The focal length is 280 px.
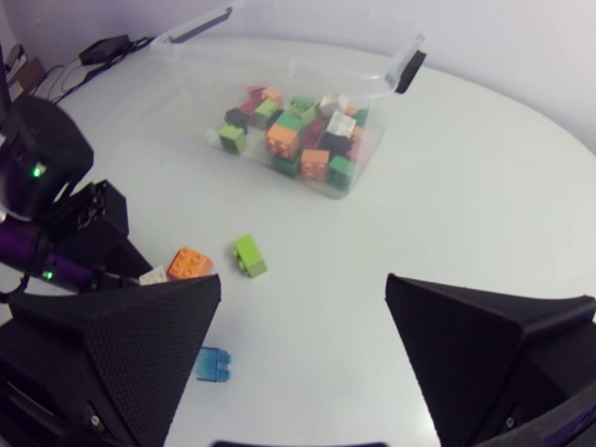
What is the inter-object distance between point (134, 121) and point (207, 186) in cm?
27.3

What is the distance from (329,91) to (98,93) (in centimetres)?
72.4

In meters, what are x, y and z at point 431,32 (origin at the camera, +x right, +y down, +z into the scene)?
(0.283, -0.403, 0.450)

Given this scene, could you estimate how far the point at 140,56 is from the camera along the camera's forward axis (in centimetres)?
66.1

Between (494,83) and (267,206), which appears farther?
(494,83)

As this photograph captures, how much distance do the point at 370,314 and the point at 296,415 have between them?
0.122 m

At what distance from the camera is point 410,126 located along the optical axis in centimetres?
40.1

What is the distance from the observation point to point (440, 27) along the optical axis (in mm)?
431

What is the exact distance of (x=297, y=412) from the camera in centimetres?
21.6

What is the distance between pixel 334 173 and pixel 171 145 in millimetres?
274

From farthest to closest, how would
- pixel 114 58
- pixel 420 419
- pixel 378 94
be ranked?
pixel 114 58 > pixel 420 419 > pixel 378 94

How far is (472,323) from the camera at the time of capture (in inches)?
2.12

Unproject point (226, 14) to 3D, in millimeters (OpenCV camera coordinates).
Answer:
(-107, -301, 318)

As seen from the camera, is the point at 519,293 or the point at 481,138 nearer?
the point at 519,293

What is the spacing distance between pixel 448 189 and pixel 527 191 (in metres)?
0.149

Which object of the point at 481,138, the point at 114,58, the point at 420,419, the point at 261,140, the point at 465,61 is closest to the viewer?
the point at 420,419

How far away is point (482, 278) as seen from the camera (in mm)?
267

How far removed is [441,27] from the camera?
0.429 metres

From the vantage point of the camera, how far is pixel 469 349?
0.054 metres

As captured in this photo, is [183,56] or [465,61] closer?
[183,56]

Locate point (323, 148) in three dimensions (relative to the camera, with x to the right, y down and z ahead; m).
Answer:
(0.025, -0.074, 0.270)

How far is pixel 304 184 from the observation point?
34.4 cm

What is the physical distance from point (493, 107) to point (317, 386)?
1.880 ft
